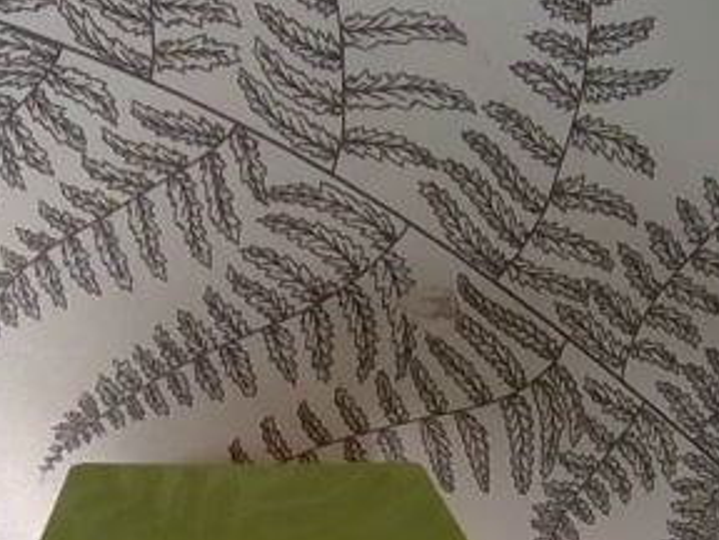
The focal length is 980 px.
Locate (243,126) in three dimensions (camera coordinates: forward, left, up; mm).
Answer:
(121, 14, 17)

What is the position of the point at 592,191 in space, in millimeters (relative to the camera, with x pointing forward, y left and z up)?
(125, -28, 9)

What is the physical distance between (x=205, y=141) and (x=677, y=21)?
0.189 feet

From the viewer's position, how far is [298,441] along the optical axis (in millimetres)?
127

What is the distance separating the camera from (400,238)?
0.408 ft

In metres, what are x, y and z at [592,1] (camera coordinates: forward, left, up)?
(0.122, -0.027, 0.031)

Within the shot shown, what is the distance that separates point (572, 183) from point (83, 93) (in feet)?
0.200

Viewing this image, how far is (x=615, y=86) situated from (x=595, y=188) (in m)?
0.012

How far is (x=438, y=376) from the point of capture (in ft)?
0.417

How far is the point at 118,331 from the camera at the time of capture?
123mm

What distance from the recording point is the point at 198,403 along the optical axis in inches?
4.93

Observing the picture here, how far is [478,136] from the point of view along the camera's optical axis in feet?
0.405

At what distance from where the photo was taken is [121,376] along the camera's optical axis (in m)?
0.124

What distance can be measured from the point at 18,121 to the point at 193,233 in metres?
0.026

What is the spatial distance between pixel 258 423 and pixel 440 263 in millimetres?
31

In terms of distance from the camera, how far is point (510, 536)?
0.131 metres

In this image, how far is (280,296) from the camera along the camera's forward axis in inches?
4.89

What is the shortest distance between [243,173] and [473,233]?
0.097 feet
